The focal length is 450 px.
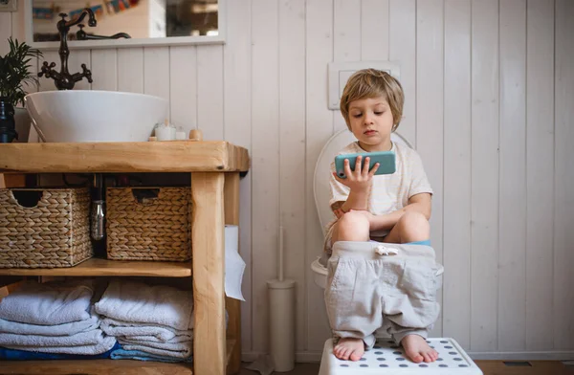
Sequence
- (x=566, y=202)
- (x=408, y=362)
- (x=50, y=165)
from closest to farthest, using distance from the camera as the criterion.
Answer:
1. (x=408, y=362)
2. (x=50, y=165)
3. (x=566, y=202)

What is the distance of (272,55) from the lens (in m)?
1.68

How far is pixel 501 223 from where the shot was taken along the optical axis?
166 cm

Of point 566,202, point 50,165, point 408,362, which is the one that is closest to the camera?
point 408,362

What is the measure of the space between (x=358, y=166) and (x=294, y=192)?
0.60 meters

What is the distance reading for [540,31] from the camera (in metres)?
1.63

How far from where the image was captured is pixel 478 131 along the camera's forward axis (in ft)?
5.41

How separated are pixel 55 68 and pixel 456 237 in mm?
1670

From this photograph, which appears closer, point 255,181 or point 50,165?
point 50,165

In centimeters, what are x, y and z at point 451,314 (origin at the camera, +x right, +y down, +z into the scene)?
(61, 48, 167)

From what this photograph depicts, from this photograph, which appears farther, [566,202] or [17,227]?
[566,202]

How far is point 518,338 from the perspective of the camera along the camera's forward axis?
1668 millimetres

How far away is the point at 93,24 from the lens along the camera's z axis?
1.53m

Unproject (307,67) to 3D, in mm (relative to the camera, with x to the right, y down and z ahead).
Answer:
(77, -450, 1672)

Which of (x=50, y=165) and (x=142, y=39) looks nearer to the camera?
(x=50, y=165)

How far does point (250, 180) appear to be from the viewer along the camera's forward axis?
1707mm

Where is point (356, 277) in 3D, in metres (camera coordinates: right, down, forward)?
(0.16, 0.21, 1.06)

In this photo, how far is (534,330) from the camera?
1665mm

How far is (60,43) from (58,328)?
1.00m

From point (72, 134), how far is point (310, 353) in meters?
1.13

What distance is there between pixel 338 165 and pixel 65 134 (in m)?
0.82

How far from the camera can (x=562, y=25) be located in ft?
5.33

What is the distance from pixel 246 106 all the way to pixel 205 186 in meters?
0.55
